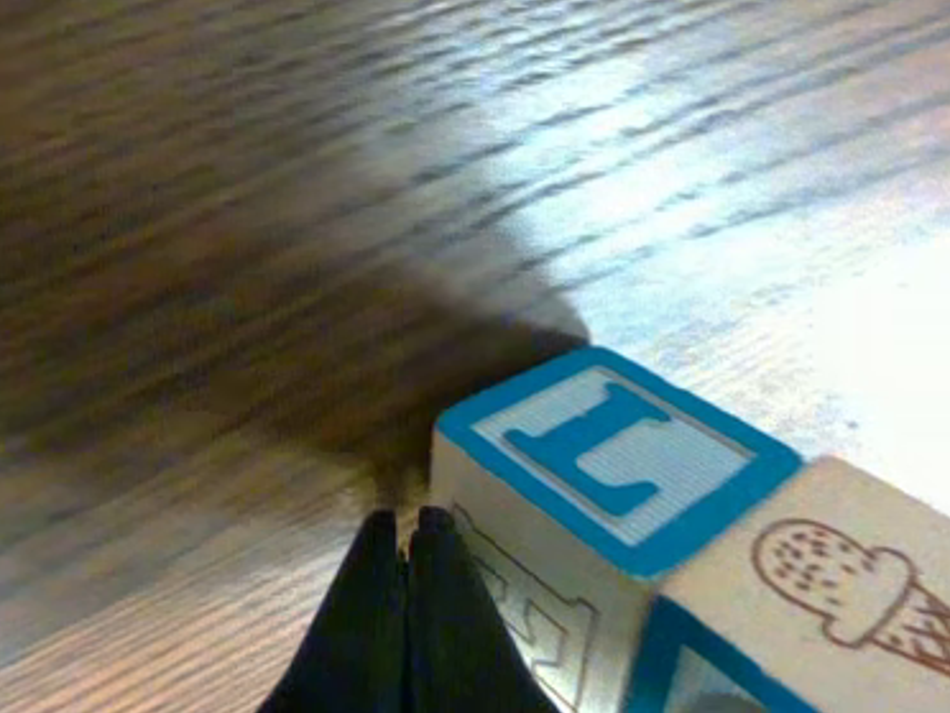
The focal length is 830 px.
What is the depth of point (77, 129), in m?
0.07
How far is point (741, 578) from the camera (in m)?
0.08
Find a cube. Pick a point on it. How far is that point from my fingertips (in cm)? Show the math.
Where the fingertips would meet: at (407, 553), depth ~ 9.5 cm
Cube: at (598, 471), depth ~ 8.9 cm
Forward = object depth - fingertip depth = 8.9 - 9.5 = -0.6 cm
Right of the fingertips ~ 2.1 cm
Down from the fingertips ~ -1.1 cm
Distance = sqrt(forward**2 + right**2 + down**2) = sqrt((-0.6)**2 + 2.1**2 + (-1.1)**2) = 2.4 cm
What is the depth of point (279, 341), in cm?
8.5
